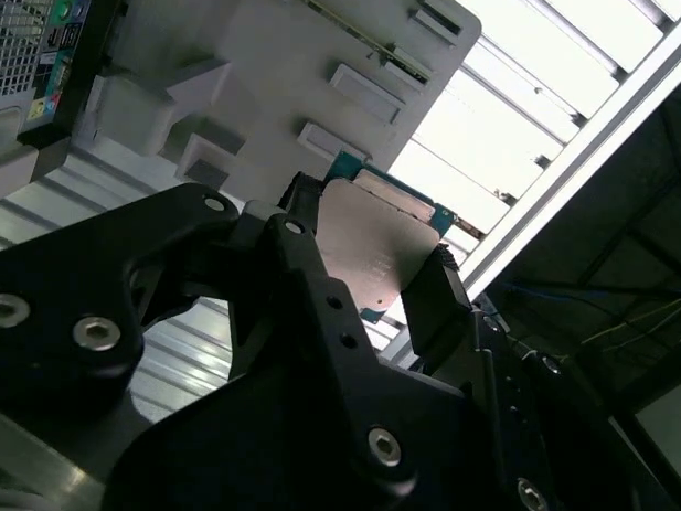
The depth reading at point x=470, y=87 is 326 mm.
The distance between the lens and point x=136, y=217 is 90 mm.
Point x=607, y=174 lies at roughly 1172 mm from the camera.
